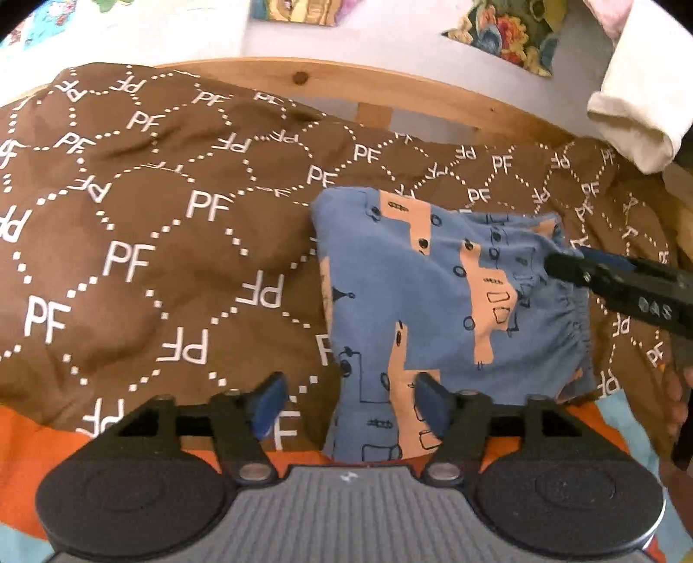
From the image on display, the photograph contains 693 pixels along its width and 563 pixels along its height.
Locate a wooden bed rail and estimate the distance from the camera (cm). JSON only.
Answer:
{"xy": [390, 87], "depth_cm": 36.3}

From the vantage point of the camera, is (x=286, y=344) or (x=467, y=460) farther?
(x=286, y=344)

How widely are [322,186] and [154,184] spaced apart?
0.17 m

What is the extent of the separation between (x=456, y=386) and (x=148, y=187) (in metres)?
0.25

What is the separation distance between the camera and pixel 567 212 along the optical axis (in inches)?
13.00

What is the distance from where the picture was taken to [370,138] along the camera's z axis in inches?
14.19

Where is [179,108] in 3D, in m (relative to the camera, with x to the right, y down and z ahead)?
(-0.167, -0.186, 0.240)

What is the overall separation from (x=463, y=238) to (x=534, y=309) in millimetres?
74

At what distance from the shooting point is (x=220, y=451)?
6.6cm

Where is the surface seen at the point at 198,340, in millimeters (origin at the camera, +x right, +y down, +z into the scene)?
(-97, 26, 188)

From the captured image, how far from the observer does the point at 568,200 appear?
348 millimetres

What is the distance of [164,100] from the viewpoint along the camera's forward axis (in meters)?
0.23

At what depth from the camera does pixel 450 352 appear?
183mm

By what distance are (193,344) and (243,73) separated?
1.114 feet

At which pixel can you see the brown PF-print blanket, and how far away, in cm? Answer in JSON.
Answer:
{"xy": [173, 243], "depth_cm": 19.0}

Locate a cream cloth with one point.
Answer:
(637, 100)

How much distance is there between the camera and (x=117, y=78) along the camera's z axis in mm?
208

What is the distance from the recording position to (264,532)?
0.139 feet

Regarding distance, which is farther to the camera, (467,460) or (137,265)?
(137,265)

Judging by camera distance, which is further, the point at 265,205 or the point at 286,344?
the point at 265,205
